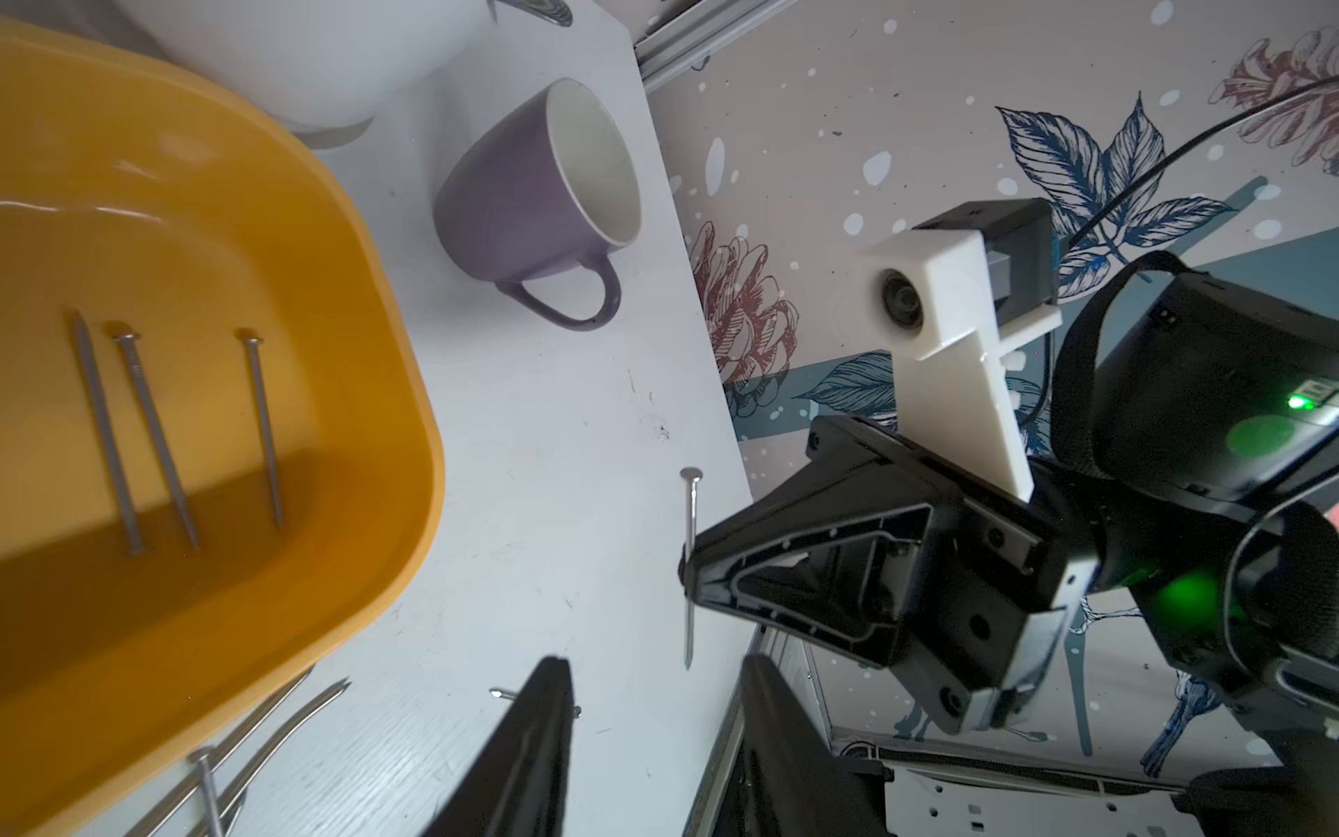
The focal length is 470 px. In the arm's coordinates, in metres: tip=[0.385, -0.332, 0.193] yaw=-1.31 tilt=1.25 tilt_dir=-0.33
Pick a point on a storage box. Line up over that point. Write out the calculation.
Storage box: pixel (417, 450)
Spot straight below the gripper: (263, 661)
Gap right in the picture ≈ 0.005 m
Gap up in the picture ≈ 0.069 m
Picture right, in the arm's axes = (cos(yaw), sin(yaw)) = (cos(-1.31), sin(-1.31)) = (0.258, -0.966)
Picture up, in the arm's axes = (-sin(yaw), cos(yaw)) = (0.966, 0.258)
Move = gap right * picture right + gap up * picture up = 0.005 * (0.258, -0.966) + 0.069 * (0.966, 0.258) = (0.068, 0.013) m
Goal = tip + move = (0.385, -0.332) + (0.068, 0.013) = (0.453, -0.319) m
Distance to move = sqrt(0.068^2 + 0.013^2) = 0.069 m
Lined up before the move (within 0.02 m)? 0.069 >= 0.02, so no
